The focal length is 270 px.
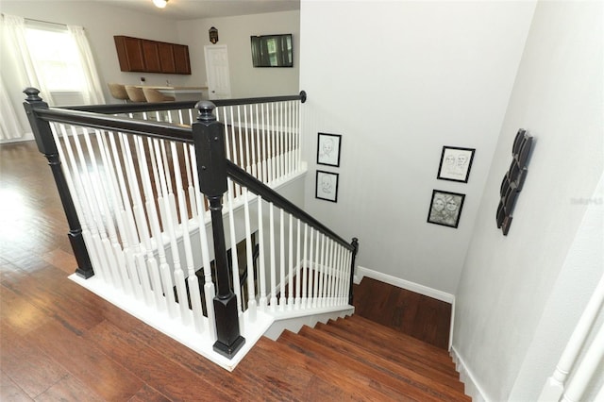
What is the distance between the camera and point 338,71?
3.26 metres

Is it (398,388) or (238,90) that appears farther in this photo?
(238,90)

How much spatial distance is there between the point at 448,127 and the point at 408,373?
238cm

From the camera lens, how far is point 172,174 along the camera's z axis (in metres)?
3.31

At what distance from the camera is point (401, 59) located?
289 centimetres

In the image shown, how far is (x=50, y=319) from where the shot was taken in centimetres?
141

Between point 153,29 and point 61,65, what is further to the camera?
point 153,29

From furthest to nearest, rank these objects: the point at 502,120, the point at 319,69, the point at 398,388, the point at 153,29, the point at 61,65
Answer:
1. the point at 153,29
2. the point at 61,65
3. the point at 319,69
4. the point at 502,120
5. the point at 398,388

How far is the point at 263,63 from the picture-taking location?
6.25 metres

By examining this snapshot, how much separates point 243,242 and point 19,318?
278cm

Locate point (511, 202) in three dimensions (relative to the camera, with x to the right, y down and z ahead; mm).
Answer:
(1232, 8, 1600)

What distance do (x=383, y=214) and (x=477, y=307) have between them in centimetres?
165

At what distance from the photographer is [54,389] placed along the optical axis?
43.1 inches

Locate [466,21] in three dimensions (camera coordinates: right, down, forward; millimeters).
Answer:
(1533, -1673, 2537)

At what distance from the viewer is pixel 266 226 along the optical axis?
3537mm

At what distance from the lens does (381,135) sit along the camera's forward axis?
3262 mm

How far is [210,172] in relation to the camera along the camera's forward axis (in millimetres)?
942

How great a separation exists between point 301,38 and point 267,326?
129 inches

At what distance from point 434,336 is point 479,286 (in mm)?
1308

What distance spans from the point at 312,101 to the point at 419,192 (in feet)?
5.81

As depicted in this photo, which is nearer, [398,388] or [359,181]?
[398,388]

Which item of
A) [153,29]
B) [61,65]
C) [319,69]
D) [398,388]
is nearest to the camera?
[398,388]

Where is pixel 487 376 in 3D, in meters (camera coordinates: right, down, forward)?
(1.01, 0.95, 1.48)
